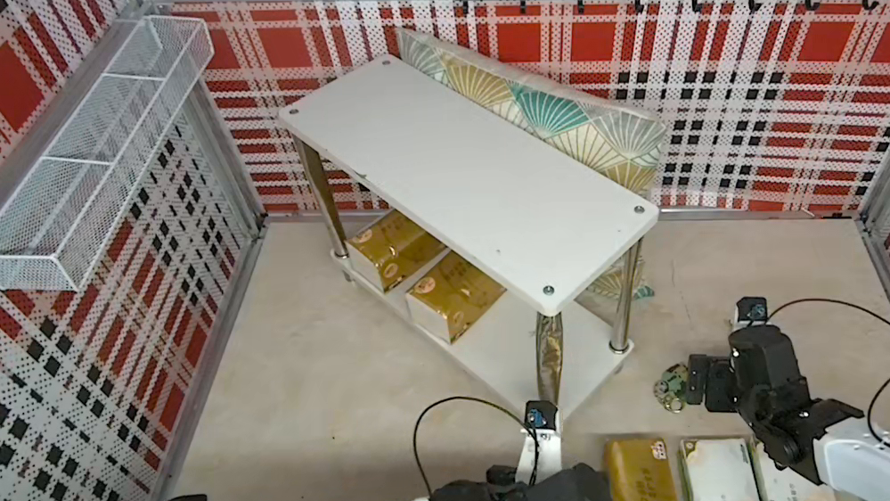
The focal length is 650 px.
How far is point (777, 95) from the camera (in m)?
1.10
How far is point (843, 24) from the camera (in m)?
0.99
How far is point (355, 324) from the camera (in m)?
1.08
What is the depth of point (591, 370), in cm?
94.9
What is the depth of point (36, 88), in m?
0.75
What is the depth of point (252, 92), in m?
1.08
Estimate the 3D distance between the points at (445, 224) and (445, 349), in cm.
28.4
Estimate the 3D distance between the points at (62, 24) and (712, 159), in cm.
100.0
